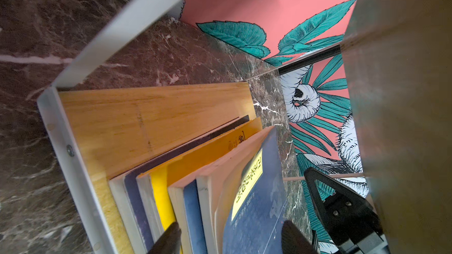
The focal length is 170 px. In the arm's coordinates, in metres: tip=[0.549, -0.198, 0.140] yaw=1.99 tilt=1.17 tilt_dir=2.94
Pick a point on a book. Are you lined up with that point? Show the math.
Book: at (154, 181)
Where the gripper would land if lowered straight down: (185, 227)
Error right in the image ≈ -0.020 m
Error up in the image ≈ 0.026 m
Image right, in the arm's axes = (cos(yaw), sin(yaw)) = (cos(1.99), sin(1.99)) = (-0.407, 0.913)
Image up, in the arm's axes = (-sin(yaw), cos(yaw)) = (-0.913, -0.407)
Move = error right × image right + error up × image up = -0.020 × (-0.407, 0.913) + 0.026 × (-0.913, -0.407) = (-0.016, -0.029) m
Goal = tip + move = (0.549, -0.198) + (-0.016, -0.029) = (0.533, -0.227) m
Distance to move = √((-0.016)² + (-0.029)²) = 0.033 m
Lined up (within 0.02 m)? 0.033 ≥ 0.02, so no
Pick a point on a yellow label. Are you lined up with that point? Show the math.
Yellow label: at (254, 172)
Where the gripper would land if lowered straight down: (185, 227)
Error right in the image ≈ 0.081 m
Error up in the image ≈ 0.044 m
Image right, in the arm's axes = (cos(yaw), sin(yaw)) = (cos(1.99), sin(1.99)) = (-0.407, 0.913)
Image up, in the arm's axes = (-sin(yaw), cos(yaw)) = (-0.913, -0.407)
Move = error right × image right + error up × image up = 0.081 × (-0.407, 0.913) + 0.044 × (-0.913, -0.407) = (-0.073, 0.056) m
Goal = tip + move = (0.549, -0.198) + (-0.073, 0.056) = (0.476, -0.142) m
Distance to move = √((-0.073)² + 0.056²) = 0.092 m
Lined up (within 0.02 m)? 0.092 ≥ 0.02, so no
